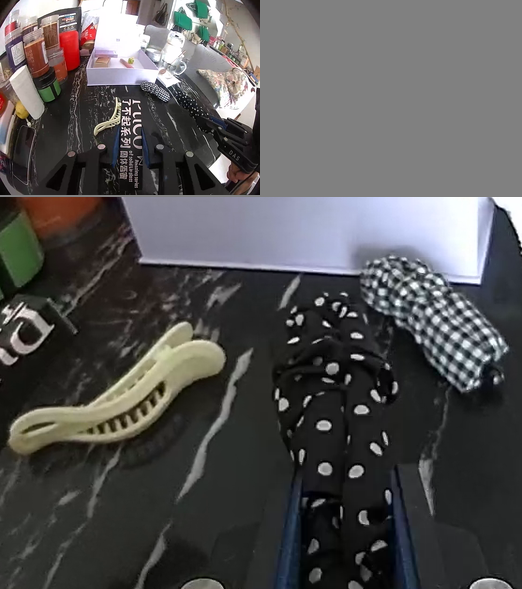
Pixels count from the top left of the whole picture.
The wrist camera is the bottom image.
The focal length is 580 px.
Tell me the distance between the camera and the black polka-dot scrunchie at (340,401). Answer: 12.6 cm
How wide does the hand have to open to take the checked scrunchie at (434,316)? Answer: 3.0 cm
